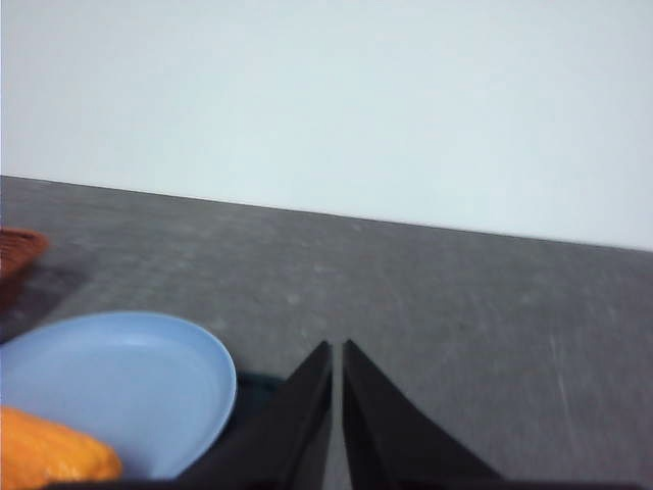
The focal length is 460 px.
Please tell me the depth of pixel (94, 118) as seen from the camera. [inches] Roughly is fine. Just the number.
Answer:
29
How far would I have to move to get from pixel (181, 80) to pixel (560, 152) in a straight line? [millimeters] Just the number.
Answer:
567
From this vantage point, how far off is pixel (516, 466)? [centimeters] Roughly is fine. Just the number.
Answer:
33
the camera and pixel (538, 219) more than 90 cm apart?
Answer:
no
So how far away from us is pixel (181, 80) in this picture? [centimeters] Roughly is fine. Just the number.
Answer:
69
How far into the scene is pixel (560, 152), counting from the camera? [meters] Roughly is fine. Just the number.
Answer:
0.66
